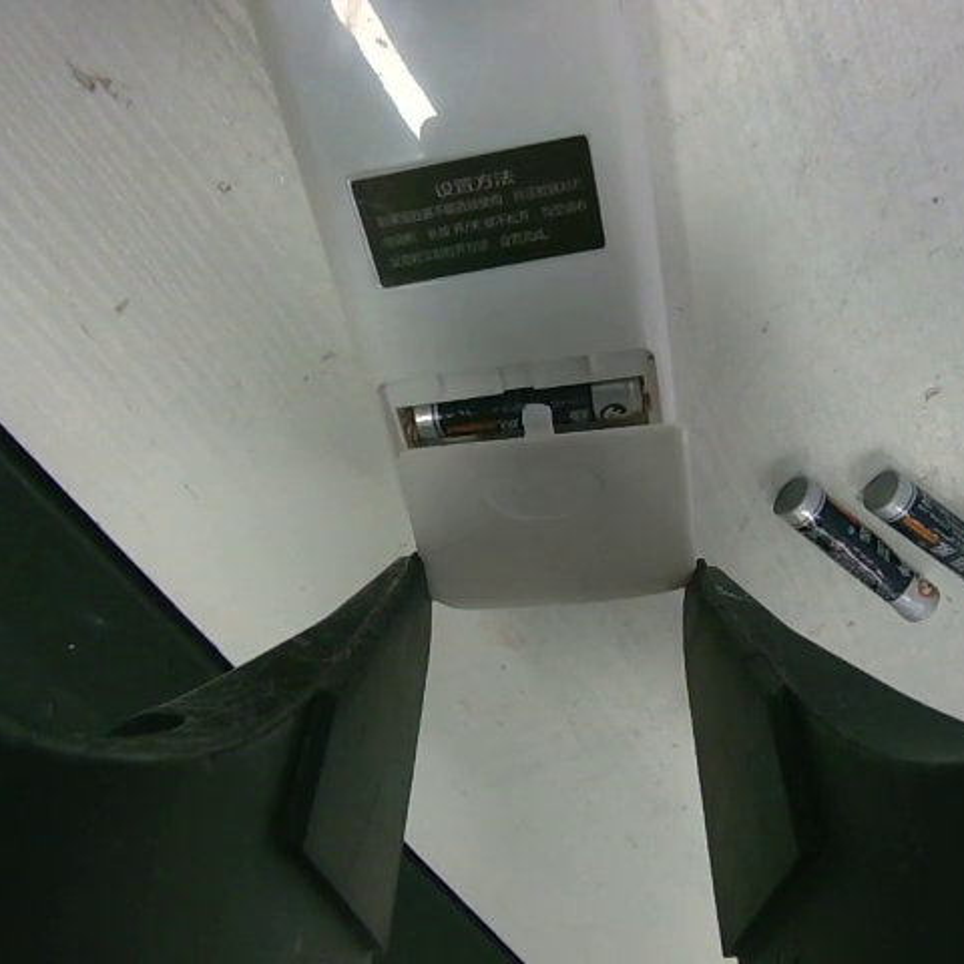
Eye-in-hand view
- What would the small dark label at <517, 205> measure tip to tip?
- 34mm
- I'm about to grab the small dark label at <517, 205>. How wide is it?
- 15mm
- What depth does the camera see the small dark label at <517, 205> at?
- 112mm
